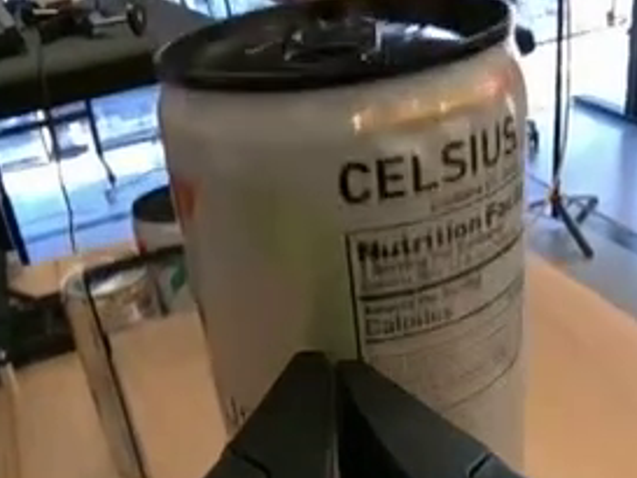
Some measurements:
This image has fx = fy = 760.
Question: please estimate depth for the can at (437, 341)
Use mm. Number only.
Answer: 114

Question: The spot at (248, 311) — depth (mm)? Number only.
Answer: 113

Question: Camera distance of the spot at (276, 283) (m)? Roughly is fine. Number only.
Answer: 0.11

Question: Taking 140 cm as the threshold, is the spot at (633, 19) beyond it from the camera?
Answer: Yes

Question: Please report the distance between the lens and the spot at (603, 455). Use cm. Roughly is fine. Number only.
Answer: 24

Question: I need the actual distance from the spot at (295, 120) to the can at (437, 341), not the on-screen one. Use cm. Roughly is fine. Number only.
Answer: 4

